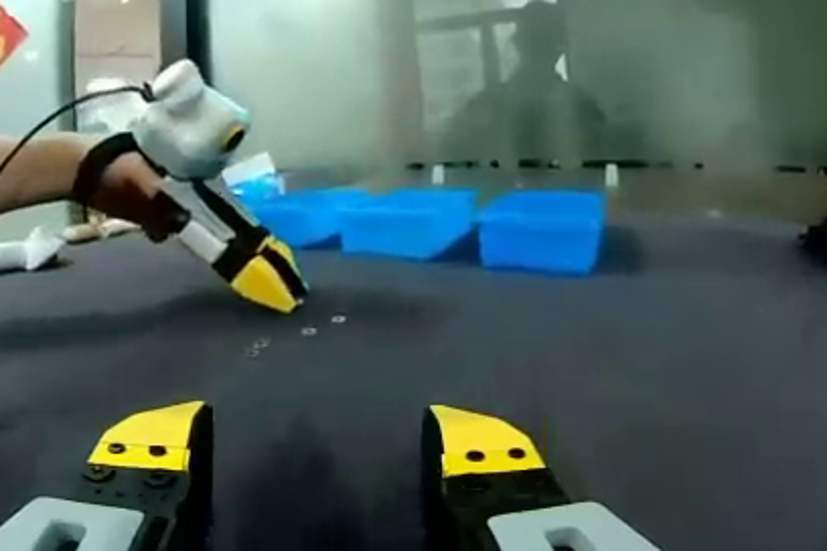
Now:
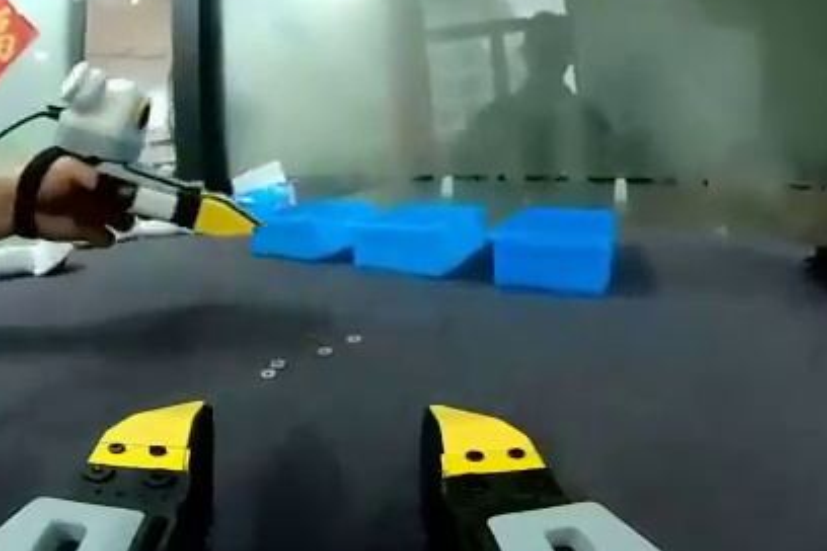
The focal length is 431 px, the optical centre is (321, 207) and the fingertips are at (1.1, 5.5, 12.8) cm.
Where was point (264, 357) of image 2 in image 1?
[250, 342]
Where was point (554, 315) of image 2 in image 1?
[543, 295]
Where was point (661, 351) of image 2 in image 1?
[652, 330]
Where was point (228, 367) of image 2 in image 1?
[222, 359]
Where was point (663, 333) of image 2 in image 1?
[654, 311]
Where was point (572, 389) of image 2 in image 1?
[562, 370]
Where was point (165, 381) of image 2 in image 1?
[162, 377]
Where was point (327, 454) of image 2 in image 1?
[323, 448]
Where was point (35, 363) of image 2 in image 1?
[32, 359]
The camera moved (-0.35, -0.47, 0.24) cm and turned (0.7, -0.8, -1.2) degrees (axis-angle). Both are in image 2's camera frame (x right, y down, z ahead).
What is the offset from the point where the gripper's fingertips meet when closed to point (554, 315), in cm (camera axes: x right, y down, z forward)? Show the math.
In image 1: (543, 295)
Lens distortion: too large to triangulate
Estimated depth ≈ 29.6 cm
Right of the camera ≈ 18.4 cm
Down from the camera ≈ 8.5 cm
From the fingertips = (right, down, depth) - fingertips = (18.4, 8.5, 29.6) - (1.1, 5.5, 12.8) = (17.3, 3.0, 16.8) cm
Would the fingertips close on that exact spot? no
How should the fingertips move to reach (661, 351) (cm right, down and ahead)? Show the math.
In image 1: (652, 330)
Lens distortion: too large to triangulate
Estimated depth ≈ 20.5 cm
Right of the camera ≈ 22.4 cm
Down from the camera ≈ 9.5 cm
From the fingertips = (right, down, depth) - fingertips = (22.4, 9.5, 20.5) - (1.1, 5.5, 12.8) = (21.3, 4.0, 7.7) cm
Would the fingertips close on that exact spot? no
